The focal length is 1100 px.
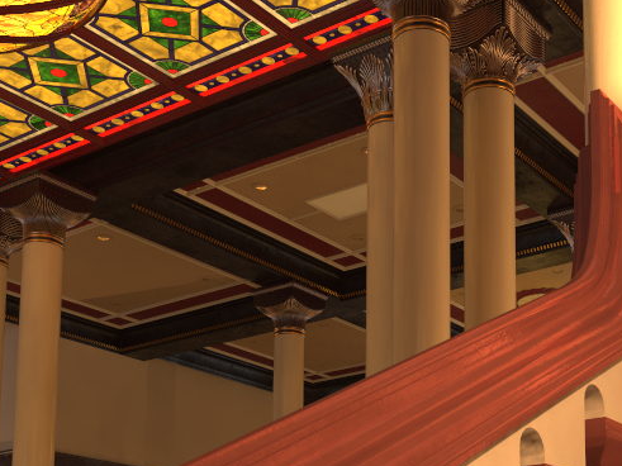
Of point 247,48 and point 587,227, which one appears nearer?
point 587,227

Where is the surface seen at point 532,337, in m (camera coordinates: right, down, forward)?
(0.21, 0.09, 1.05)

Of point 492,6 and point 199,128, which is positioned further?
point 199,128

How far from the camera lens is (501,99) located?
310 inches

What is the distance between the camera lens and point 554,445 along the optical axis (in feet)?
3.19

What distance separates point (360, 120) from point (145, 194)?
2.53 meters

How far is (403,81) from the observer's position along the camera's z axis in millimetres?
7238

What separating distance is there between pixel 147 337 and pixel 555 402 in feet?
49.7

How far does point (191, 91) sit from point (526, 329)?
29.6ft

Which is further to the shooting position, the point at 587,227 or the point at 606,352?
the point at 587,227

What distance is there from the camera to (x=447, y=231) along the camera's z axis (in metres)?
6.92

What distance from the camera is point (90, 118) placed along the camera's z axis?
10394 millimetres

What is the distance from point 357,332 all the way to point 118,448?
12.2 ft

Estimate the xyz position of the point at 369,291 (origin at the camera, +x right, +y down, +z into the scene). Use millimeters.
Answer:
(404, 405, 8019)

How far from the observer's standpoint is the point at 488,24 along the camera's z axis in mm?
7868

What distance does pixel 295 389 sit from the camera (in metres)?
12.9

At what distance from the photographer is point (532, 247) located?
1224 cm

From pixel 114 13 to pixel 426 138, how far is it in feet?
9.84

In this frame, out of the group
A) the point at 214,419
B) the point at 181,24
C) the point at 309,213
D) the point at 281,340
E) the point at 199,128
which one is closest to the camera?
the point at 181,24

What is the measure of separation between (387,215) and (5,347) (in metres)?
8.79

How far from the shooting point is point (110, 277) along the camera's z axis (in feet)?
46.6

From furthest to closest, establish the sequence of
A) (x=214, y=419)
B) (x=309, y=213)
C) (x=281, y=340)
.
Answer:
(x=214, y=419) > (x=281, y=340) > (x=309, y=213)

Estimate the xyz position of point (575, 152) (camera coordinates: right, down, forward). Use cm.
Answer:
(245, -76, 1062)
